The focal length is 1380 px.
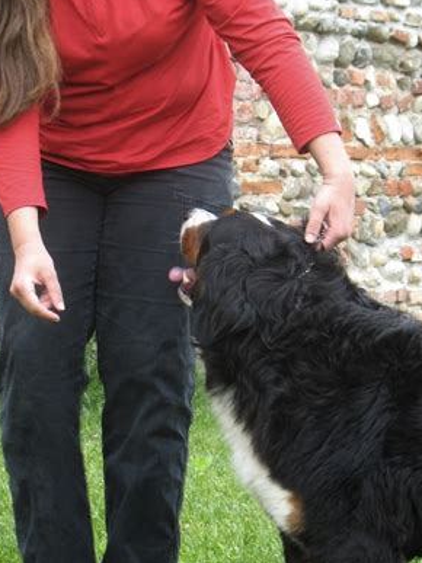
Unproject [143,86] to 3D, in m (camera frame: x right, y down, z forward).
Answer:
(-0.17, -0.50, 3.50)

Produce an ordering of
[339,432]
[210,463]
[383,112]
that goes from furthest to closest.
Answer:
[383,112]
[210,463]
[339,432]

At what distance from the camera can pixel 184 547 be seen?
4.62m

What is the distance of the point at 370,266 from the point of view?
29.4ft

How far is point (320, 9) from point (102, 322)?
5.23m

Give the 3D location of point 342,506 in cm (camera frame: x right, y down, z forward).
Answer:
(31, 53, 327)

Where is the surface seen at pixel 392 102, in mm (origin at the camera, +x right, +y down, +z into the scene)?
(1181, -1167, 8985)

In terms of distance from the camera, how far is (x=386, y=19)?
29.2 feet

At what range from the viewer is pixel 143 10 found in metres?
3.39

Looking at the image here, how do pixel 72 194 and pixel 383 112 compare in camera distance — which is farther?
pixel 383 112

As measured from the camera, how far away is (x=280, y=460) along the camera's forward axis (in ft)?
10.9

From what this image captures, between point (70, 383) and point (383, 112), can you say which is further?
point (383, 112)

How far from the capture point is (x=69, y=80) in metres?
3.49

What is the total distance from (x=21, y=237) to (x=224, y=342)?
56 cm

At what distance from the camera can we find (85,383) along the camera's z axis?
3.74 meters

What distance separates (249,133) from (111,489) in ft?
15.2

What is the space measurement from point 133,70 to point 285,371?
2.79ft

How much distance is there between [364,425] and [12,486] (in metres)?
1.02

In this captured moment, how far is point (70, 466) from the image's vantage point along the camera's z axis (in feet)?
12.1

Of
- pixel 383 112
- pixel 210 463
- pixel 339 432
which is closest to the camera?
pixel 339 432

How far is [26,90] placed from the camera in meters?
3.36

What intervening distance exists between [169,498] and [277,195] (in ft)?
15.5
